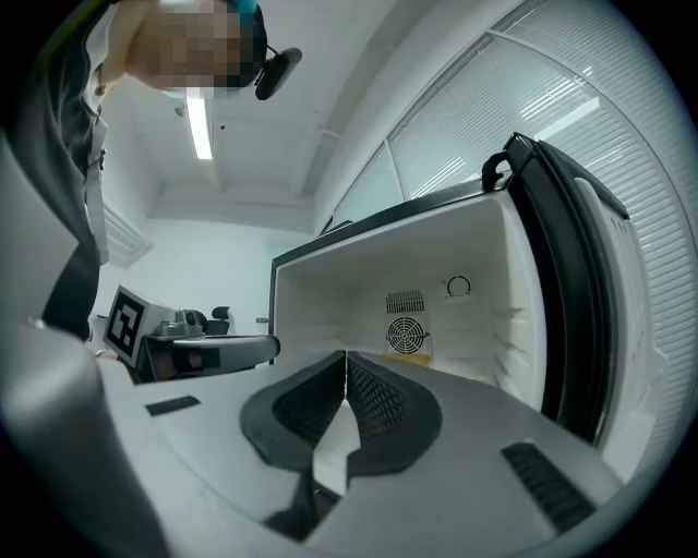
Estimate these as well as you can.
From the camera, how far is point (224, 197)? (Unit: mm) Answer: It's 2250 millimetres away.
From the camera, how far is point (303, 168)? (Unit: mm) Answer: It's 2245 millimetres away.
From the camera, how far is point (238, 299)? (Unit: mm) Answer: It's 2052 millimetres away.
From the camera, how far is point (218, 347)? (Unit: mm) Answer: It's 107 millimetres away.
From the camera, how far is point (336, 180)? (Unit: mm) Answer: It's 1938 millimetres away.
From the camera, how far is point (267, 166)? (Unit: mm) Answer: It's 2227 millimetres away.
